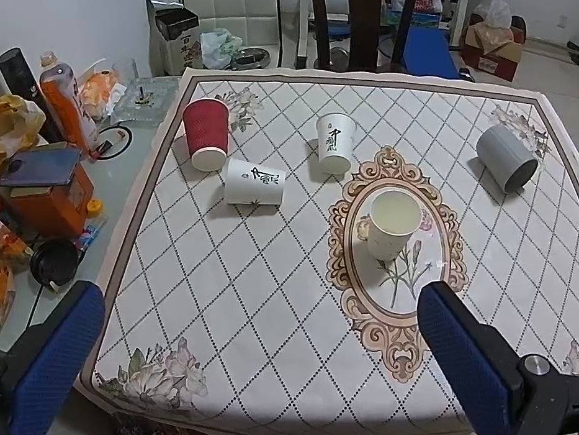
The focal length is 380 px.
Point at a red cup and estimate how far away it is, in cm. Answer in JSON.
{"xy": [205, 119], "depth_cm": 63.6}
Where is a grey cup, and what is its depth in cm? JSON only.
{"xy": [502, 152], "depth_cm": 54.2}
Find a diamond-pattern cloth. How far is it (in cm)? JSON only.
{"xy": [233, 281], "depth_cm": 50.9}
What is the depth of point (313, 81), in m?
0.80
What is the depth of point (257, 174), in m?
0.56
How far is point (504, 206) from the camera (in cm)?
54.5
